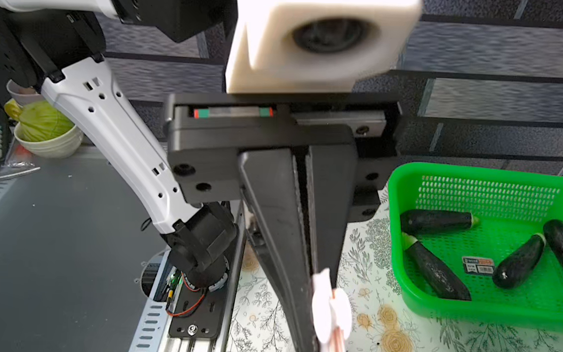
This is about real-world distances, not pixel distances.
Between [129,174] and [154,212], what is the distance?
4.9cm

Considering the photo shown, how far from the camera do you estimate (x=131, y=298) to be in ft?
1.718

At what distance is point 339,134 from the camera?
133 millimetres

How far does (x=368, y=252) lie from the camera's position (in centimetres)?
56.8

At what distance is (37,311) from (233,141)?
0.555m

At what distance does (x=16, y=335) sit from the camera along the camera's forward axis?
49.2cm

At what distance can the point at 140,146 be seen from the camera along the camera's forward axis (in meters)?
0.403

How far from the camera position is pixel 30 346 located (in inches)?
18.90

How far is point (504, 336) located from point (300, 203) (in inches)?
20.21

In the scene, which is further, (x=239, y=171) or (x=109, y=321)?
(x=109, y=321)

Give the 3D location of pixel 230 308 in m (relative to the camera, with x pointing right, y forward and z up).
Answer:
(-0.077, 0.507, -0.192)

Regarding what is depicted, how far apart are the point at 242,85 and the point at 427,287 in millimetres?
496

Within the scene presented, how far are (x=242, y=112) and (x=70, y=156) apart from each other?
2.458ft

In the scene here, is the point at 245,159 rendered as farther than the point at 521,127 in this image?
No

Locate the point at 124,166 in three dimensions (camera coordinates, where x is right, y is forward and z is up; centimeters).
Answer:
(-17.5, 40.2, 0.7)

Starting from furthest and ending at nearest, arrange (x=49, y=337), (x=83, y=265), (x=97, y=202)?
1. (x=97, y=202)
2. (x=83, y=265)
3. (x=49, y=337)

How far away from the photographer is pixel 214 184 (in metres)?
0.141

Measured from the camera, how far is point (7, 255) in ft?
1.926

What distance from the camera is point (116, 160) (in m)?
0.401

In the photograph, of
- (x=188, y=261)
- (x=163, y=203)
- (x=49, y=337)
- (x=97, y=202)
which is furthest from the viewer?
(x=97, y=202)

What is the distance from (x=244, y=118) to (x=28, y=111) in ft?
2.384

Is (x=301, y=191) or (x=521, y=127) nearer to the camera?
(x=301, y=191)

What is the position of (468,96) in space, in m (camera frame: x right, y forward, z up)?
(0.368, 0.637, 0.143)
